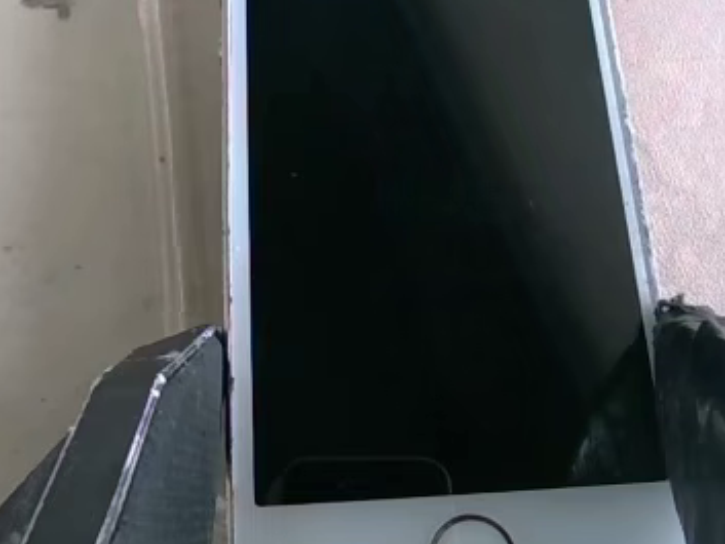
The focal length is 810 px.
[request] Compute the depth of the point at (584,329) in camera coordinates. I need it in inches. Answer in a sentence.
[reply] The camera sees the point at (584,329) at a depth of 4.0 inches.
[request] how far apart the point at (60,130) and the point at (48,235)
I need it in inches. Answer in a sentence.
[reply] The distance separating the point at (60,130) and the point at (48,235) is roughly 0.7 inches.
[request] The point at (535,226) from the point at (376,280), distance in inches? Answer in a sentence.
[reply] Going straight from the point at (535,226) to the point at (376,280) covers 0.9 inches.
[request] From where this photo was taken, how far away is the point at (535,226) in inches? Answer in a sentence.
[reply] Measured from the camera, the point at (535,226) is 4.2 inches away.
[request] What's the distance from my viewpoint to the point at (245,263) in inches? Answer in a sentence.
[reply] The depth of the point at (245,263) is 4.0 inches.
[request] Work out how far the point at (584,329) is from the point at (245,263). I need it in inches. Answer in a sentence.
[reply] Measured point to point, the point at (584,329) and the point at (245,263) are 1.7 inches apart.
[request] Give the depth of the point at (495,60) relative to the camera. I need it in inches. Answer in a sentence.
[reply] Relative to the camera, the point at (495,60) sits at a depth of 4.5 inches.
